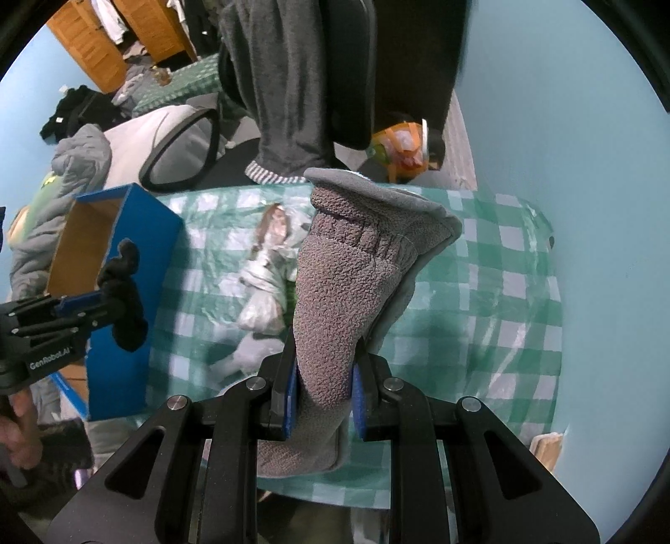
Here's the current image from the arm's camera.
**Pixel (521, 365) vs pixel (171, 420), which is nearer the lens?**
Pixel (171, 420) is closest.

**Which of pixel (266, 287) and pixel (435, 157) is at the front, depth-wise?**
Closer: pixel (266, 287)

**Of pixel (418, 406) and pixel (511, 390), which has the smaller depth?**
Closer: pixel (418, 406)

